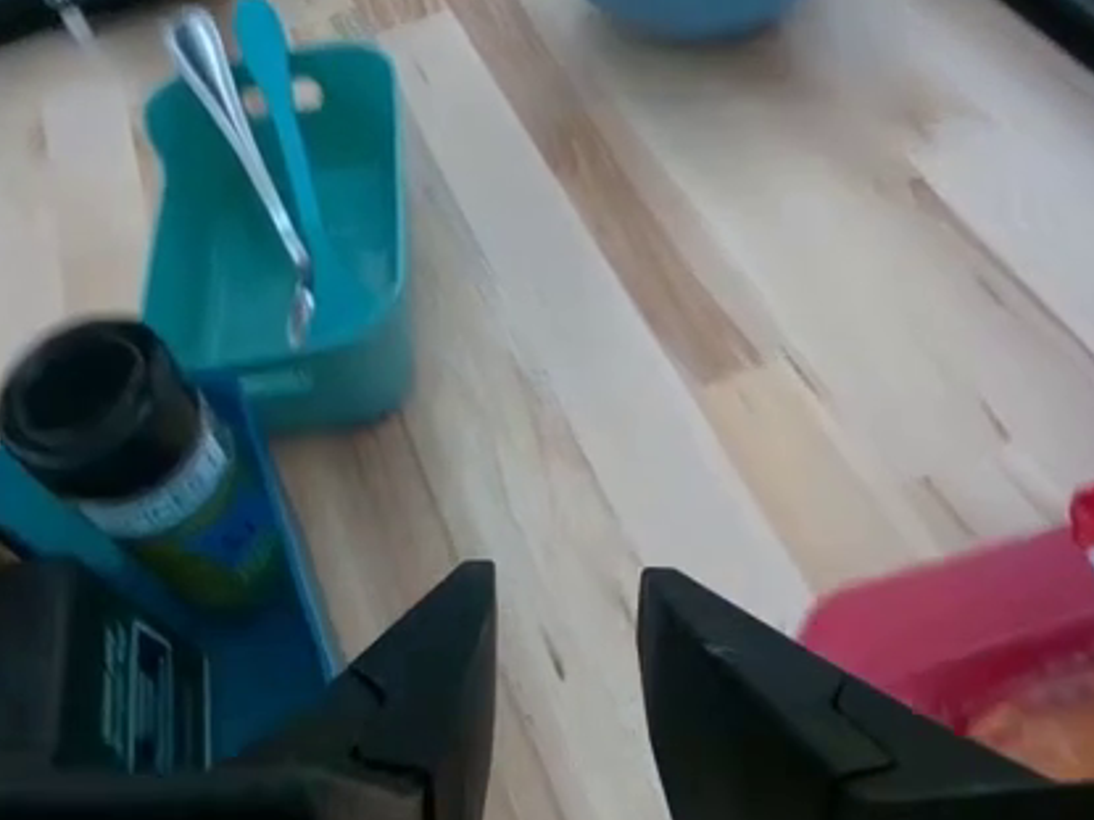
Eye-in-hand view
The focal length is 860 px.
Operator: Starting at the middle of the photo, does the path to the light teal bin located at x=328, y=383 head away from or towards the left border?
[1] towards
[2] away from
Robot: [1]
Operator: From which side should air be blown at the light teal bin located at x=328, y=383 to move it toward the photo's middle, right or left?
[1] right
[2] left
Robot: [2]
